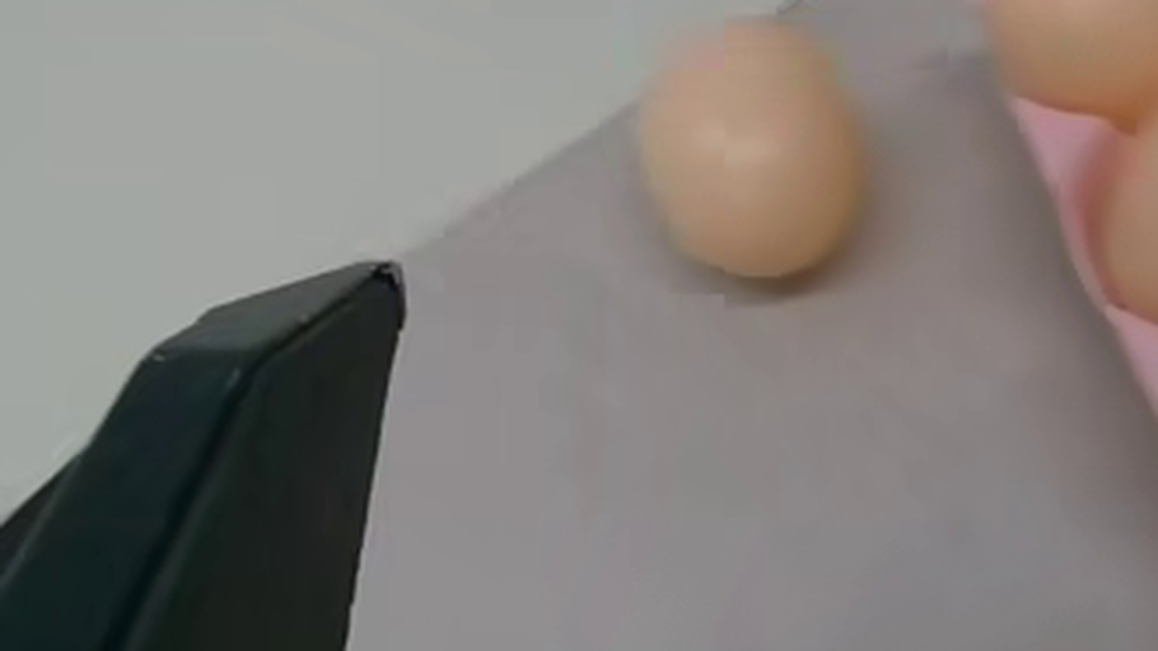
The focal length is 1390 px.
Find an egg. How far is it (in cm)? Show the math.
Position in the image: (753, 145)
Edge pixels: (711, 28), (794, 277)
Size in pixels = √((794 - 711)² + (277 - 28)²) = 262 px
Actual size ≈ 4.5 cm
Distance = focal length · actual size / size in pixels = 1390 · 4.5 / 262 = 23.9 cm
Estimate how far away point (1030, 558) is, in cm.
20.2
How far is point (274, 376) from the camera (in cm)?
7.8
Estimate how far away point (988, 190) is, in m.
0.250
